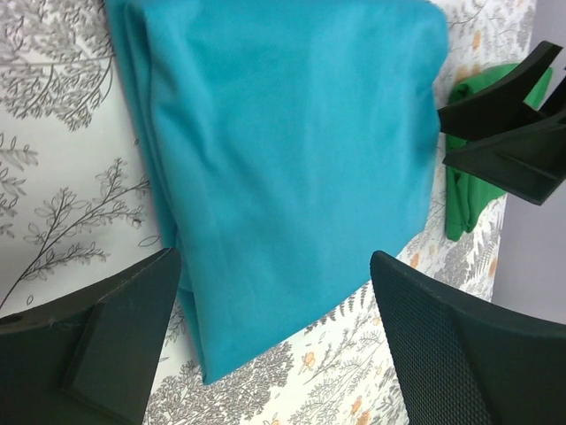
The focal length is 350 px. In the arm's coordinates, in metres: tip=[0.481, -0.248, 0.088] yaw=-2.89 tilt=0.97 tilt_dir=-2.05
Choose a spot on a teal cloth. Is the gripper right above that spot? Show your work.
Teal cloth: at (286, 117)
Where the gripper would land: (216, 237)
Error right in the picture ≈ 0.044 m
Error up in the picture ≈ 0.062 m
Picture right, in the arm's axes = (cos(yaw), sin(yaw)) = (cos(-2.89), sin(-2.89)) = (-0.969, -0.249)
Picture up, in the arm's axes = (-sin(yaw), cos(yaw)) = (0.249, -0.969)
Move = error right × picture right + error up × picture up = 0.044 × (-0.969, -0.249) + 0.062 × (0.249, -0.969) = (-0.027, -0.071) m
Target = tip + move = (0.481, -0.248) + (-0.027, -0.071) = (0.454, -0.319) m
Distance to move = √((-0.027)² + (-0.071)²) = 0.076 m
Lined up (within 0.02 m)? 0.076 ≥ 0.02, so no
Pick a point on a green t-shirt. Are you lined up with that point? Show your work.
Green t-shirt: at (470, 194)
Where the gripper would land: (216, 237)
Error right in the picture ≈ 0.355 m
Error up in the picture ≈ -0.013 m, after correcting for the viewing angle (in raw pixels, the point is above the landing spot)
Picture right, in the arm's axes = (cos(yaw), sin(yaw)) = (cos(-2.89), sin(-2.89)) = (-0.969, -0.249)
Picture up, in the arm's axes = (-sin(yaw), cos(yaw)) = (0.249, -0.969)
Move = error right × picture right + error up × picture up = 0.355 × (-0.969, -0.249) + (-0.013) × (0.249, -0.969) = (-0.347, -0.076) m
Target = tip + move = (0.481, -0.248) + (-0.347, -0.076) = (0.134, -0.324) m
Distance to move = √((-0.347)² + (-0.076)²) = 0.355 m
Lined up (within 0.02 m)? 0.355 ≥ 0.02, so no
